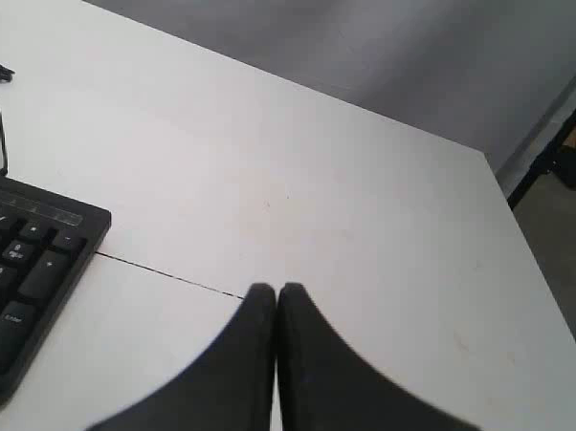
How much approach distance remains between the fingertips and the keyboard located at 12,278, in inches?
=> 5.1 inches along the approach axis.
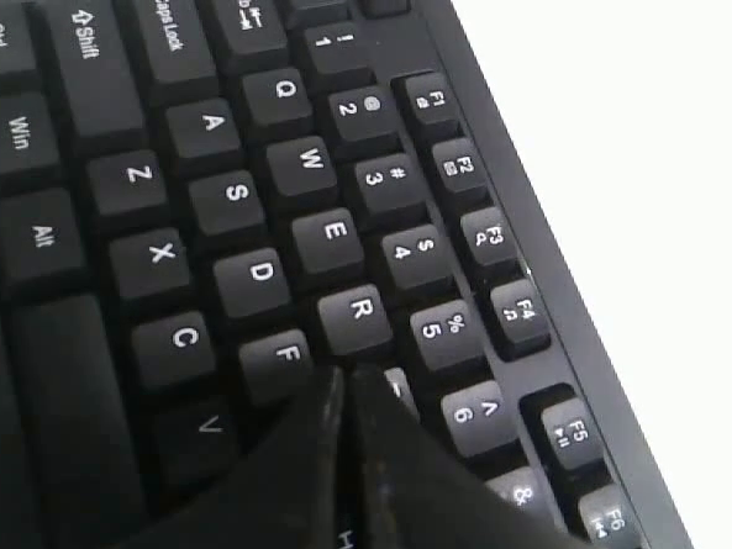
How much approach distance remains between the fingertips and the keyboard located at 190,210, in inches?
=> 1.2 inches along the approach axis.
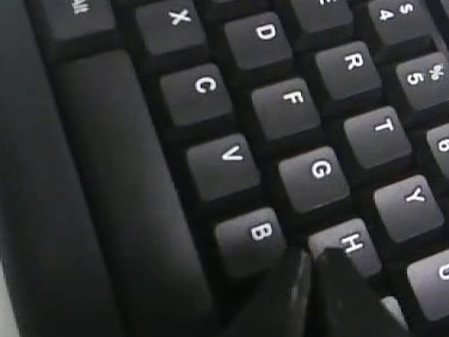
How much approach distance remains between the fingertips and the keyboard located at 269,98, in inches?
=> 1.5 inches along the approach axis.
